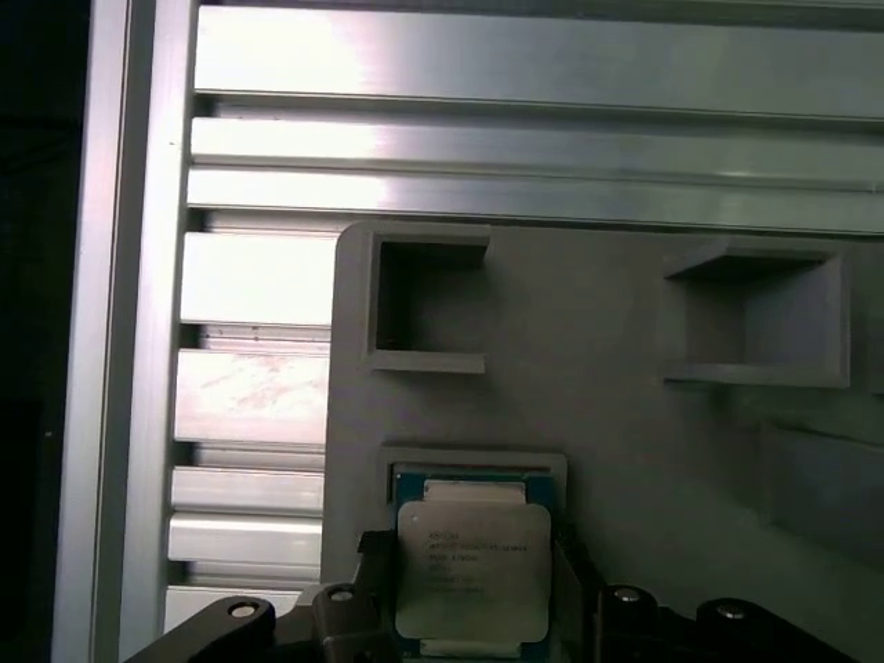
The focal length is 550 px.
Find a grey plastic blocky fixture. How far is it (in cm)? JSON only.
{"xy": [756, 307], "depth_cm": 17.1}
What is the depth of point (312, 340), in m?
0.187
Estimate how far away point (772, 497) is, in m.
0.174
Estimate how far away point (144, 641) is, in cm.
18.2
